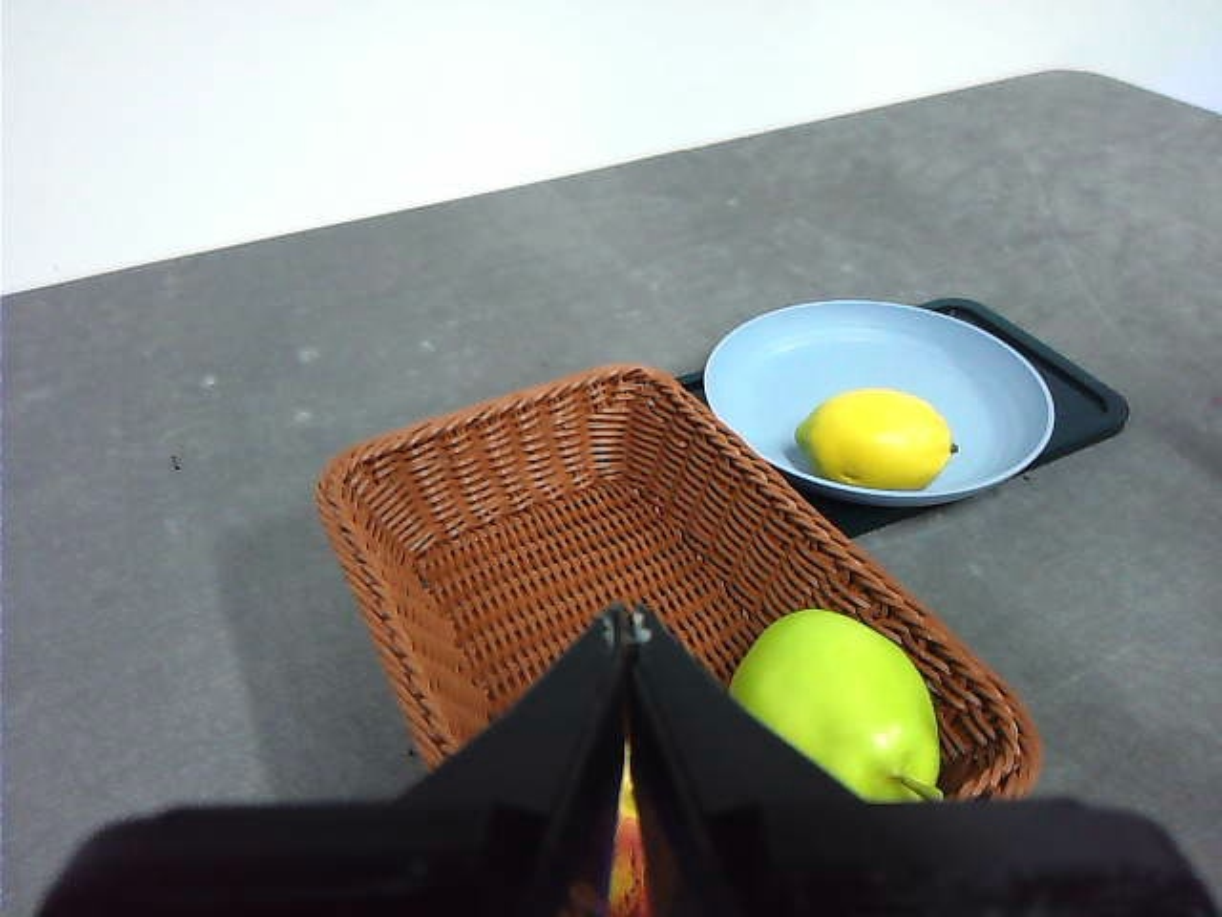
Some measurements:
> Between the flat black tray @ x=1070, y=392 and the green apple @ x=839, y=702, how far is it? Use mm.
364 mm
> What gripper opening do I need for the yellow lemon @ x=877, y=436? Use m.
0.055 m
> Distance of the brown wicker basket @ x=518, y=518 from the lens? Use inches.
18.4 in
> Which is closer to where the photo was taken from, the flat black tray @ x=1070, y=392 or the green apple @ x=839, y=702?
the green apple
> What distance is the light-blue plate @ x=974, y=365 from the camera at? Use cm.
56.2 cm
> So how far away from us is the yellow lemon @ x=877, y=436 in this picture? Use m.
0.447 m
